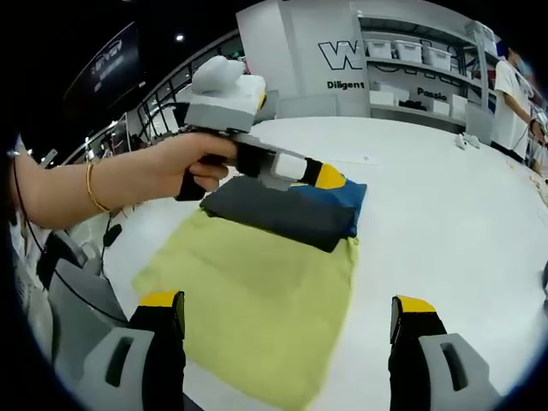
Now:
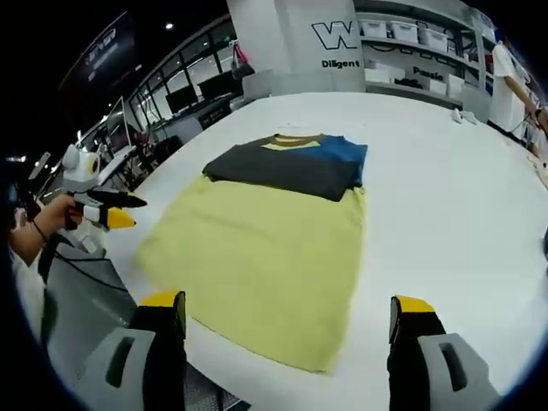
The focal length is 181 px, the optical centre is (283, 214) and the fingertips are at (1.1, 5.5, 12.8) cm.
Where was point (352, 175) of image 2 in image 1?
[348, 222]
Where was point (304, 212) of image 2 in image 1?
[295, 263]
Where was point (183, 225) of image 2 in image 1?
[179, 261]
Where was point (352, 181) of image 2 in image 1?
[347, 229]
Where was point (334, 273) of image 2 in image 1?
[318, 328]
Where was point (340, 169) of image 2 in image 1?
[336, 215]
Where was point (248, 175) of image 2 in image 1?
[244, 215]
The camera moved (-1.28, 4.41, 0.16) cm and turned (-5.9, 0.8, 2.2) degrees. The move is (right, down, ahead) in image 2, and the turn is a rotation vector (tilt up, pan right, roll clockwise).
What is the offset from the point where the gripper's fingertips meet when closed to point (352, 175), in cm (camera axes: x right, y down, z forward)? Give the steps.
Same point in image 1: (348, 222)
Lens distortion: too large to triangulate
Depth ≈ 26.5 cm
Right of the camera ≈ 10.7 cm
Down from the camera ≈ -6.2 cm
Offset = (right, down, depth) − fingertips = (10.7, -6.2, 26.5) − (1.1, 5.5, 12.8) = (9.6, -11.7, 13.7) cm
Is that point where the fingertips would close? no
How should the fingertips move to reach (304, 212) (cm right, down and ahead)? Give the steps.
Same point in image 1: (295, 263)
Lens distortion: small
Without the rotation = (295, 263) rotated by (5.9, -0.8, -2.2) degrees = (294, 243)
Disparity in y = 243 − 212 = 31 px
Pixels from centre = 243 − 214 = 29 px
Depth = (focal length × move down − pixels from centre × move ahead) / disparity = (181 × 4.41 − 29 × 0.16) / 31 = (798.21 − 4.64) / 31 = 793.57 / 31 = 25.6 cm
Right of the camera = (x − centre x) × depth / focal length = (304 − 283) × 25.6 / 181 = 3.0 cm
Down from the camera = (y − centre y) × depth / focal length = (212 − 214) × 25.6 / 181 = -0.3 cm
Offset = (right, down, depth) − fingertips = (3.0, -0.3, 25.6) − (1.1, 5.5, 12.8) = (1.9, -5.8, 12.8) cm
Is that point where the fingertips would close? no
